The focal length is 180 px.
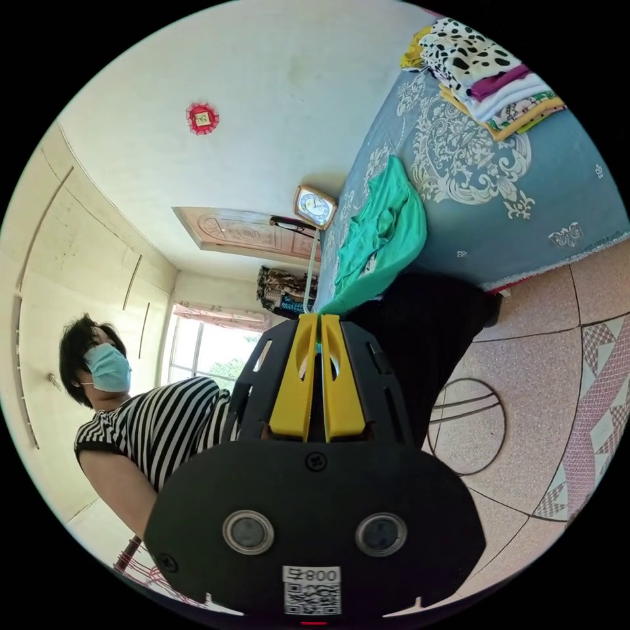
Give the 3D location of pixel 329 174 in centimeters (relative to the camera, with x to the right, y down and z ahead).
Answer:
(8.0, -100.1, 104.3)

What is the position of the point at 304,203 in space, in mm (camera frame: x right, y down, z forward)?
(-109, -933, 1313)

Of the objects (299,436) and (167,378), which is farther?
(167,378)

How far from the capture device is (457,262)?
0.294 metres

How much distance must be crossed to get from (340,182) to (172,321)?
3862 millimetres

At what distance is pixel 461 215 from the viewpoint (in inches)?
8.32

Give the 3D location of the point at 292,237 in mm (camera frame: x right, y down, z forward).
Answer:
(-294, -956, 2004)

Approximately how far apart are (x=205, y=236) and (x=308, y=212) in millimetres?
1621

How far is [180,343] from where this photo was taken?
3.182 metres

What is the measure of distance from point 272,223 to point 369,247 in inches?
57.42

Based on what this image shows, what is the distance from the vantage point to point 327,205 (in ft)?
4.025

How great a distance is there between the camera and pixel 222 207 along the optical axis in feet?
4.766

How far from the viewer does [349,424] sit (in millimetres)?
60

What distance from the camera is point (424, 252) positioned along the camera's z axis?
333 mm

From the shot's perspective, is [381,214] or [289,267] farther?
[289,267]

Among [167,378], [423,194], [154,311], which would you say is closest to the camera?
[423,194]

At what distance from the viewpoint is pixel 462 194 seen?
19.4 cm

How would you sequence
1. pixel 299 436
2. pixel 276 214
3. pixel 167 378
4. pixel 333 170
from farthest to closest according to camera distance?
pixel 167 378 > pixel 276 214 > pixel 333 170 > pixel 299 436

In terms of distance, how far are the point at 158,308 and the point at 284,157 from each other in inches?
132.34

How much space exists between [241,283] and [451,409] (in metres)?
3.533

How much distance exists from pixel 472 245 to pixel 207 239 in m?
2.838

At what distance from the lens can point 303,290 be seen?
2608 millimetres

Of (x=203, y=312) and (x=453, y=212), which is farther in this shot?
(x=203, y=312)
